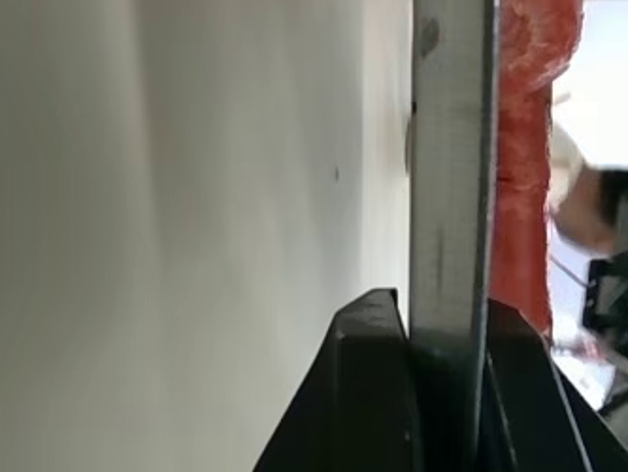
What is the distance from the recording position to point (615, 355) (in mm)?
378

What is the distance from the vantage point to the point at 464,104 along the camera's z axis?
61 millimetres

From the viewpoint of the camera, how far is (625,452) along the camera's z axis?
0.06 meters

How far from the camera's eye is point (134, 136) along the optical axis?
0.11 metres

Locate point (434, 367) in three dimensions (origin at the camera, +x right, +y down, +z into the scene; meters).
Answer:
(0.011, 0.012, 0.067)

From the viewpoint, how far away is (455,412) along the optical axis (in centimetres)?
6.6

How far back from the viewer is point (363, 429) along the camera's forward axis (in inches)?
2.45

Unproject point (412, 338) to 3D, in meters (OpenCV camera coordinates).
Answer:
(0.009, 0.010, 0.068)

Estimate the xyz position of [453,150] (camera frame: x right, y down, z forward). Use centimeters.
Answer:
(1.2, -0.7, 6.2)

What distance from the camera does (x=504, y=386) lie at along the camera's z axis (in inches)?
2.62

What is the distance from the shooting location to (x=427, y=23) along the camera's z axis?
62 millimetres

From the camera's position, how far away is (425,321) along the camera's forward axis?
67mm
